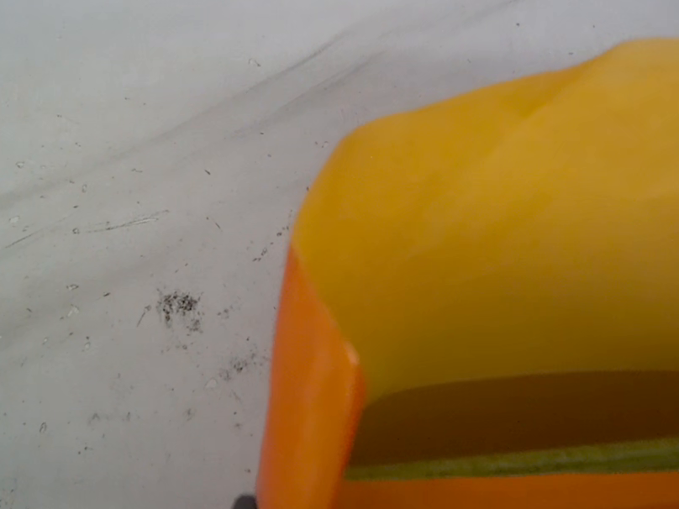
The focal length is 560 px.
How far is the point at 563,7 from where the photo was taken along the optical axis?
13.24 inches

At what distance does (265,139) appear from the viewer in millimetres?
282

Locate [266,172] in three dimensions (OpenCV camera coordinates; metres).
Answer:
(-0.038, -0.038, 0.274)

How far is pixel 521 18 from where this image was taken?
33.0 centimetres

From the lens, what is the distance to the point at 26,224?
251mm

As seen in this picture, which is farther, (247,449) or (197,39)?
(197,39)

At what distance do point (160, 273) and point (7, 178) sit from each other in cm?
9.4

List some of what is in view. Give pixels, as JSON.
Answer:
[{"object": "gift box", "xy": [647, 451]}]

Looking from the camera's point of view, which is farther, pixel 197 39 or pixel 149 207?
pixel 197 39

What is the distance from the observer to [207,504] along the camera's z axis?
0.709ft

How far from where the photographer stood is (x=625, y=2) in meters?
0.342

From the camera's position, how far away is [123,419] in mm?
224

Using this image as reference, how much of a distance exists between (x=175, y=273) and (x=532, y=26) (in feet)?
0.780

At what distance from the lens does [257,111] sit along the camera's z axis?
0.288m

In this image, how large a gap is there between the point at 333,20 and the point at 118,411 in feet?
0.739

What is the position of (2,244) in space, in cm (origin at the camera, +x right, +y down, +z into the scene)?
(-15.9, -0.5, 24.7)

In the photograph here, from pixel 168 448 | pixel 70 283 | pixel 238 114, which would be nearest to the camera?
pixel 168 448

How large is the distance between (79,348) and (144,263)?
0.044 metres
